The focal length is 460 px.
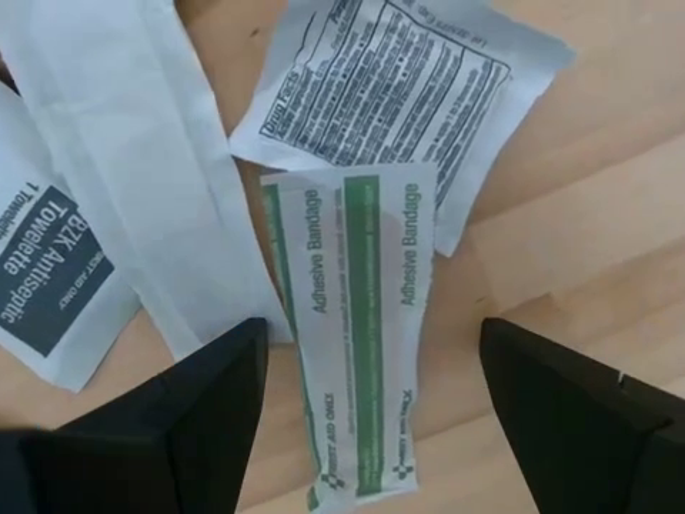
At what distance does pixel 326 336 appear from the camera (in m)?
0.11

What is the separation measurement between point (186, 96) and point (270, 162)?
0.067ft

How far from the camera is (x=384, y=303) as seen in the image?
10.4cm

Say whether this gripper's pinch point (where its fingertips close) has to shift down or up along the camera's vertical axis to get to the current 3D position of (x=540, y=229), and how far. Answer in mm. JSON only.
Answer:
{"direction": "up", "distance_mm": 26}

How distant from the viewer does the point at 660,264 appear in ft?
0.34

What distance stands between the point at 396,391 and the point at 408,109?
64mm

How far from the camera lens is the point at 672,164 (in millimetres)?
98

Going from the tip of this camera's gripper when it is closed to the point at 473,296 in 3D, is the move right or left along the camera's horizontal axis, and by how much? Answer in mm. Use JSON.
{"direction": "right", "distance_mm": 21}

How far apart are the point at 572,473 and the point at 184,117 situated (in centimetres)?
9.4

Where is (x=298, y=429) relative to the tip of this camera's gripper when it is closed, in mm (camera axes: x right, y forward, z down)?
(-20, 5, 23)

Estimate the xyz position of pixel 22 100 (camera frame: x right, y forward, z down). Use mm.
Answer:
(-63, 90, -31)

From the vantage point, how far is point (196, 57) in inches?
3.46

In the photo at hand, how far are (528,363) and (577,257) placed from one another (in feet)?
0.10

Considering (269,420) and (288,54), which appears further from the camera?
(269,420)

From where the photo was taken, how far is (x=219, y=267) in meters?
0.10

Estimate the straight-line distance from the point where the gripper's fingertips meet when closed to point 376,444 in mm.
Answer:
27

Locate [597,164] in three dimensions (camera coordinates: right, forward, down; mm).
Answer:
(54, 97, -19)

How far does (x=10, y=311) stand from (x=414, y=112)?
9.7 centimetres

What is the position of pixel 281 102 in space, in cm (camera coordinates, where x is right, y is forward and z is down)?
(-1.2, 9.0, -3.0)

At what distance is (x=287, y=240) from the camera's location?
0.10 meters

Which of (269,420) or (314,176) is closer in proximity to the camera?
(314,176)

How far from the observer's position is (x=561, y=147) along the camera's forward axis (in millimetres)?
96

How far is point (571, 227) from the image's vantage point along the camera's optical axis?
101 millimetres

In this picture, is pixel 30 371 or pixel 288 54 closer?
pixel 288 54
